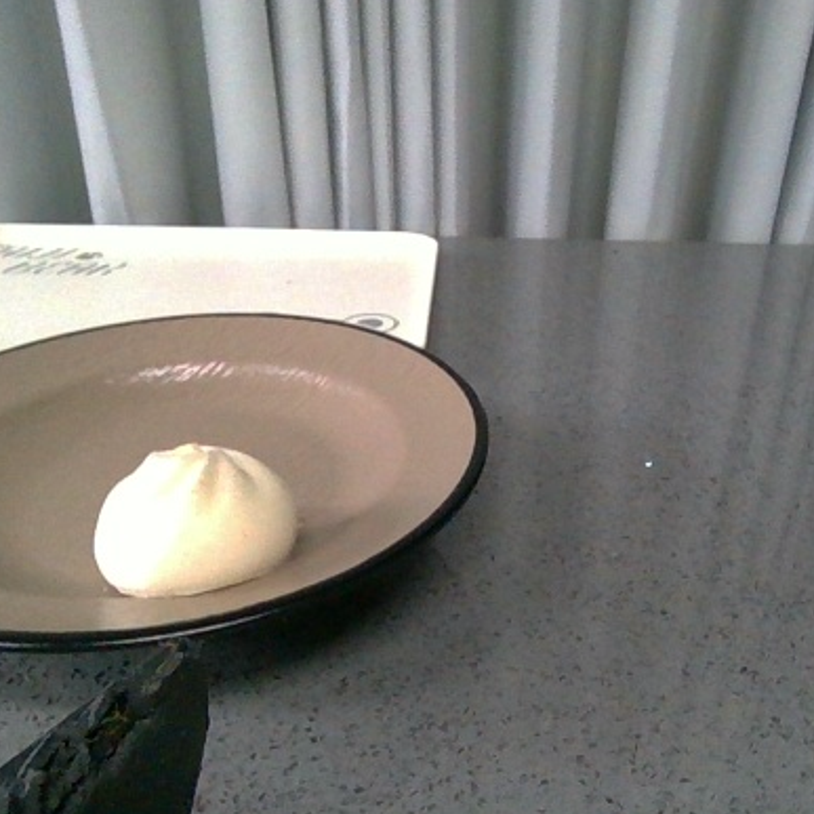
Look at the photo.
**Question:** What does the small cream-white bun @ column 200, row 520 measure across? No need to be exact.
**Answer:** It's about 6 cm across.

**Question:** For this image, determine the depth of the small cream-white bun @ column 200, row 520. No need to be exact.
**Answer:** Looks like 23 cm.

